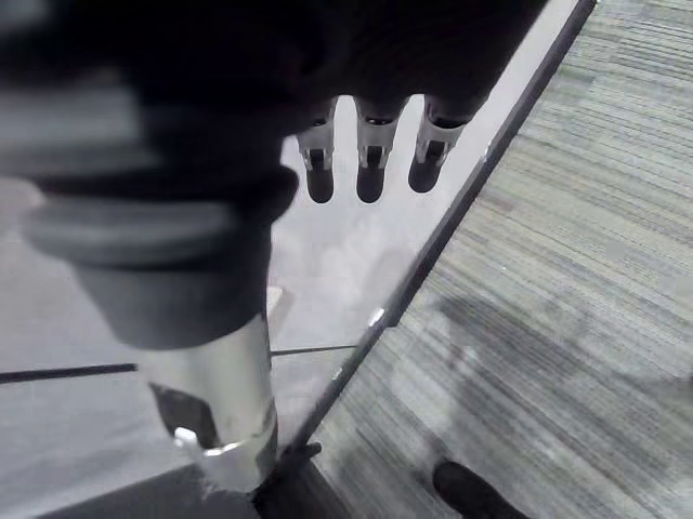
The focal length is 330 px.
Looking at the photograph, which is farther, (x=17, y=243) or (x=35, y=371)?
(x=35, y=371)

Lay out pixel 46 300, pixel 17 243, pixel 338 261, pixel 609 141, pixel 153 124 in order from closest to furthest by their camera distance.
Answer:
pixel 153 124
pixel 17 243
pixel 46 300
pixel 338 261
pixel 609 141

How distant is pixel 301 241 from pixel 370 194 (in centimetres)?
17.6

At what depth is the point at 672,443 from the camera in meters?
0.443

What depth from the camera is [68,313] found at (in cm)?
23.8

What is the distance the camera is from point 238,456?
9.5cm

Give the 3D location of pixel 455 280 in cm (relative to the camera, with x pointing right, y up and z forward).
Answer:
(23.9, -1.8, 66.1)

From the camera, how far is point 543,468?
0.524 m

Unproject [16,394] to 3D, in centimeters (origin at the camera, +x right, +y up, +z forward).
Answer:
(-24.0, -9.2, 24.1)

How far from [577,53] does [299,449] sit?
94.4 centimetres

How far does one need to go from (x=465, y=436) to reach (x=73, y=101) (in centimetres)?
69.8

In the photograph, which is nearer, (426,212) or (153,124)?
(153,124)

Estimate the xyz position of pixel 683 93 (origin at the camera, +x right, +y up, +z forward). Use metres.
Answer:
(0.552, 0.285, 0.502)

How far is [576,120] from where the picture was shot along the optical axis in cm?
58.7

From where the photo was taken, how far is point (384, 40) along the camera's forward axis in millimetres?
47

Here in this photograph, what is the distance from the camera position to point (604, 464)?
482 mm

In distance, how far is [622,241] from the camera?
0.518 m

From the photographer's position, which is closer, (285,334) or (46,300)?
(46,300)

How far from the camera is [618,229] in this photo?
0.524m

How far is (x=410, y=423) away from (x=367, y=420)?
10.1 centimetres

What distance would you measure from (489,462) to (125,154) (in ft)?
2.277

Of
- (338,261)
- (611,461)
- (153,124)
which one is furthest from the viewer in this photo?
(611,461)

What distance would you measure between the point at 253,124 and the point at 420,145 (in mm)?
119
